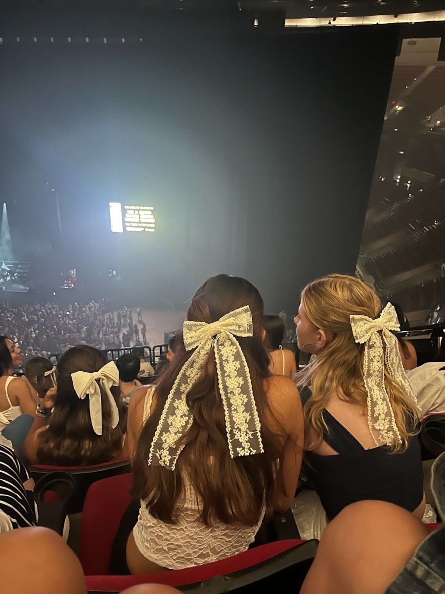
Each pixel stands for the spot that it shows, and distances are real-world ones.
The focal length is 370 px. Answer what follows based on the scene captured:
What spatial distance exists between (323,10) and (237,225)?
115 inches

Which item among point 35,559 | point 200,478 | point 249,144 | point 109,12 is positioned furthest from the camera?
point 249,144

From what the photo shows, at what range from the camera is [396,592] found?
379 mm

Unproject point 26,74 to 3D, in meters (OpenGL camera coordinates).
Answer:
(-2.55, 2.90, -4.84)

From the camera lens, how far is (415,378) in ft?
5.85

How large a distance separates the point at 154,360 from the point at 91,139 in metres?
3.39

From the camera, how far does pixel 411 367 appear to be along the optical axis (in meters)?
2.37

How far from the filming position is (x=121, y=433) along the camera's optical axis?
1.61m

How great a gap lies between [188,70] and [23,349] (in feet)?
15.6

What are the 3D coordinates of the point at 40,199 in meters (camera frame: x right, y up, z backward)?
(-2.83, 1.51, -5.79)

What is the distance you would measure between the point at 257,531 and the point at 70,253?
580cm

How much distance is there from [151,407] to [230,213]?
5.17 m

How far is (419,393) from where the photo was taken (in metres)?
1.76

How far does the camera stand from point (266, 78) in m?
4.87

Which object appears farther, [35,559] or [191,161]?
[191,161]

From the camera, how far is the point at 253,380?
3.30 feet

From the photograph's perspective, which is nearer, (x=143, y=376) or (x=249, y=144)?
(x=143, y=376)

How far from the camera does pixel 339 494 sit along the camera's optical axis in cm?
112

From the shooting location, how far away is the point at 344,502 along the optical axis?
112 cm

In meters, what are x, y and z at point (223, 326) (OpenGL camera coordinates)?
(0.00, -0.08, -0.99)

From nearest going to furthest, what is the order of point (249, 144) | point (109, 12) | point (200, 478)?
point (200, 478), point (109, 12), point (249, 144)

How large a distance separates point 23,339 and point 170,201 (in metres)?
3.19

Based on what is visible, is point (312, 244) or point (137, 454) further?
point (312, 244)
